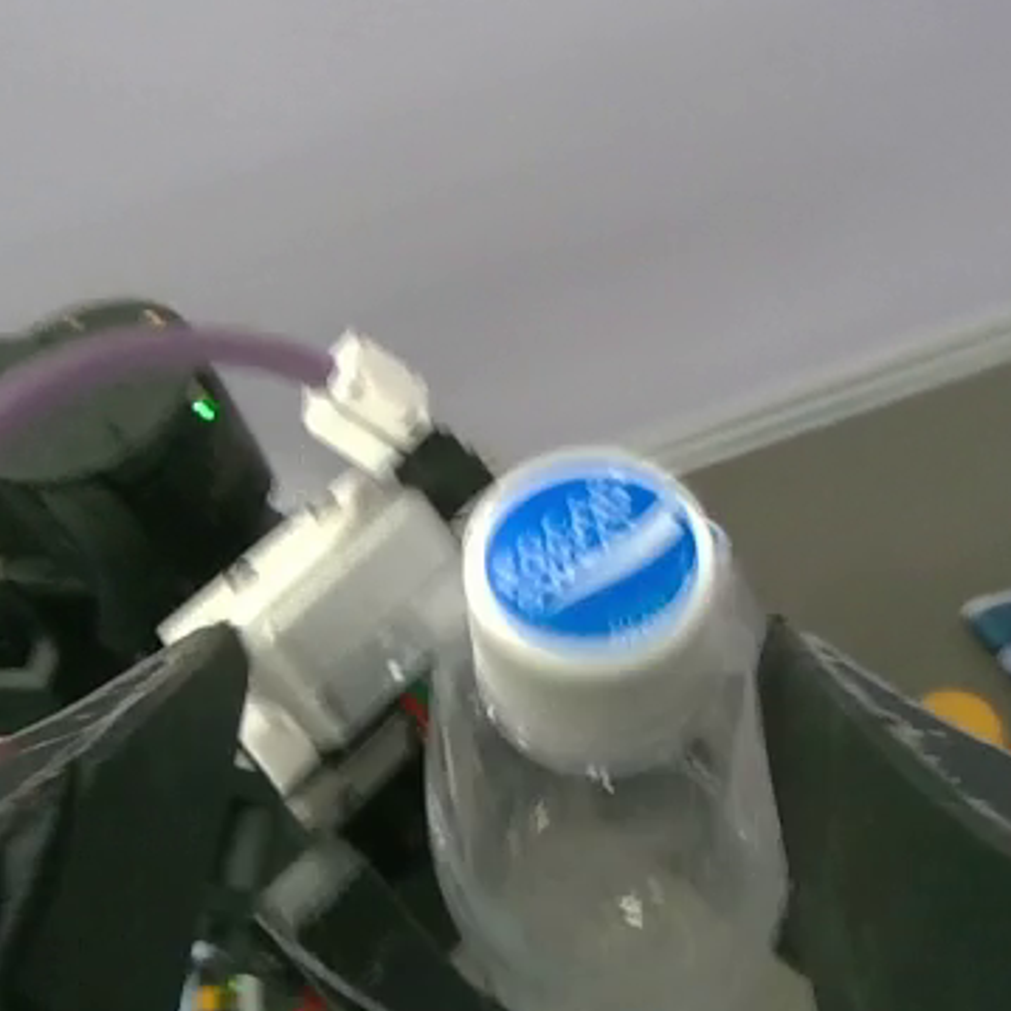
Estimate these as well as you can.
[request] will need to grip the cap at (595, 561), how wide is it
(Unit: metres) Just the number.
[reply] 0.03
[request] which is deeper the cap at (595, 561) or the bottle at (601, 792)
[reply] bottle
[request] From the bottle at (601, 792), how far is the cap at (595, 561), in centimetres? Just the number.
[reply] 5
